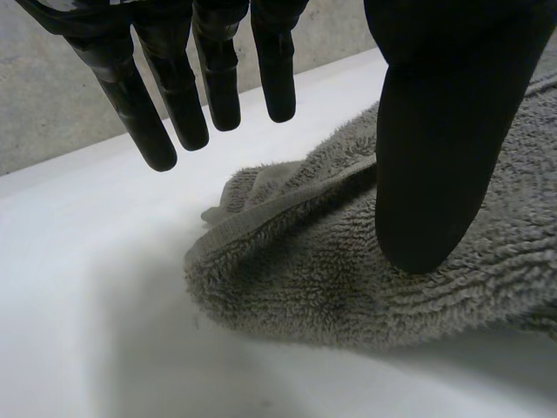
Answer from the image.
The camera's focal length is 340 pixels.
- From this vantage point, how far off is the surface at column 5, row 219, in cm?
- Around 32.3 centimetres
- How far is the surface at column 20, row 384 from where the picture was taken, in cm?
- Around 13.8 centimetres
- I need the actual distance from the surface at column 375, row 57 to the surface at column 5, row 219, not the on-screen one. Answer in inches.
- Around 28.9 inches
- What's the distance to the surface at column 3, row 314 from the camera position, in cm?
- Around 18.4 centimetres
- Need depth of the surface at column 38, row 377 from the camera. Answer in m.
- Around 0.139 metres
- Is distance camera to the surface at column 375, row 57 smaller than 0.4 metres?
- Nope
